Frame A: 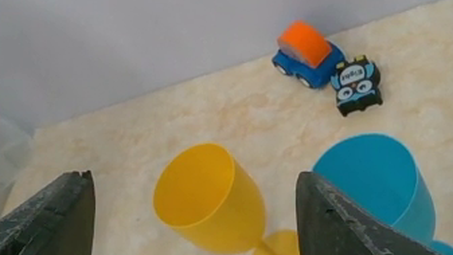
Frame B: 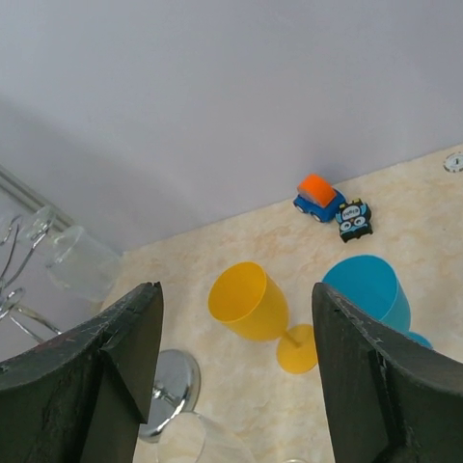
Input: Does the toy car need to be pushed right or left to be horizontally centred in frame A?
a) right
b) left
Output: b
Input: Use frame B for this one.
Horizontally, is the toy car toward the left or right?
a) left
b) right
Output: b
